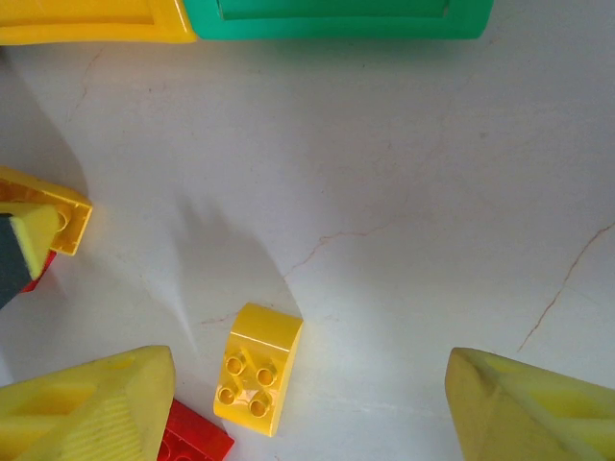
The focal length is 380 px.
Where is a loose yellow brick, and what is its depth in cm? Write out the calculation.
Position in the image: (257, 381)
Edges: (242, 426), (270, 309)
Apparent size = √((270 - 242)² + (426 - 309)²) = 120 px
Real size ≈ 5.8 cm
Distance = focal length × real size / apparent size = 380 × 5.8 / 120 = 18.4 cm
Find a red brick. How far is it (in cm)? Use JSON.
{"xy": [193, 443], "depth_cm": 18.7}
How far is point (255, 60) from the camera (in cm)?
19.3
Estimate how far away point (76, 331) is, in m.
0.227
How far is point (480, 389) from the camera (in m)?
0.077
